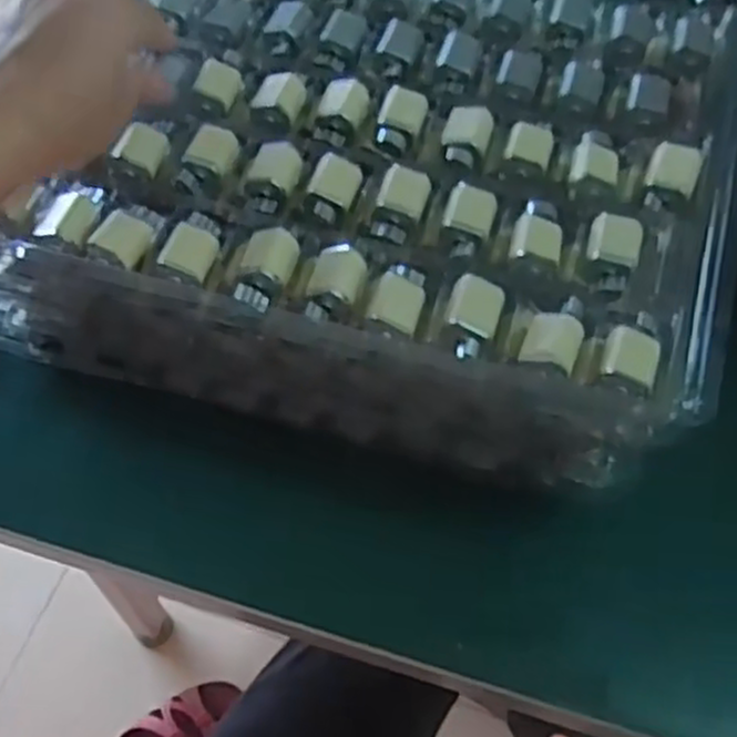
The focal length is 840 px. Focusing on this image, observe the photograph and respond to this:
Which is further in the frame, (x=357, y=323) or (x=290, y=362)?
(x=290, y=362)

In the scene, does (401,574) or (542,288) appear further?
(401,574)

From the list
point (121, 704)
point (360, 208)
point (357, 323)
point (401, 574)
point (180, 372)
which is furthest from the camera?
point (121, 704)

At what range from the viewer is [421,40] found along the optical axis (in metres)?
0.439

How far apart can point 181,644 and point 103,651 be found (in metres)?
0.101

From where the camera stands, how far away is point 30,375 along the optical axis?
17.95 inches

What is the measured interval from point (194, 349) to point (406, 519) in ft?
0.560

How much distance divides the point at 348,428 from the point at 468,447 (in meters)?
0.063

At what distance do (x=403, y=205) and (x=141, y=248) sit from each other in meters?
0.115

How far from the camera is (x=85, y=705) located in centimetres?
104.3

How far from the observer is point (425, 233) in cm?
38.0

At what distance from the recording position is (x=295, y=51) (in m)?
0.435

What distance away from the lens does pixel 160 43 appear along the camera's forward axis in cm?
39.9

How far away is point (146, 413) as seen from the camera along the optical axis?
469 millimetres

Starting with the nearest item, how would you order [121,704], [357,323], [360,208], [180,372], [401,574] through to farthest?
[357,323], [360,208], [180,372], [401,574], [121,704]

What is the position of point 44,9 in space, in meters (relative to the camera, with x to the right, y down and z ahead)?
(-0.130, -0.143, 0.335)

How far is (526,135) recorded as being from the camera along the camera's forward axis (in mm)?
393

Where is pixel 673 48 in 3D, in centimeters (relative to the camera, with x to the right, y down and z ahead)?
(15.0, -15.8, 43.7)

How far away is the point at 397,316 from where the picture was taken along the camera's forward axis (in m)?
0.337

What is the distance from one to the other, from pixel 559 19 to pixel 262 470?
29.2 cm

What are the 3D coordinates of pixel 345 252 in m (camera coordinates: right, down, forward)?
(-0.010, -0.047, 0.347)

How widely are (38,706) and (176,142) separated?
0.892 metres

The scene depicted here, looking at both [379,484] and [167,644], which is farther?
[167,644]
